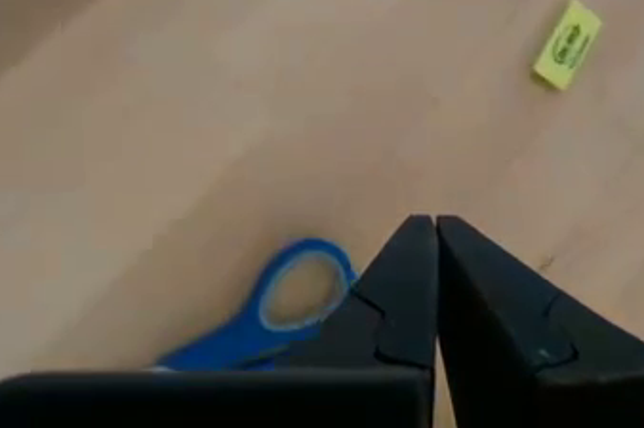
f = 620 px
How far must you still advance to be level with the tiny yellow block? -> approx. 8.7 inches
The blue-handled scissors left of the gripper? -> yes
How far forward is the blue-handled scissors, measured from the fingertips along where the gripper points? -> approx. 4.5 inches
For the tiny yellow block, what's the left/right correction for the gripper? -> right 3.6 inches
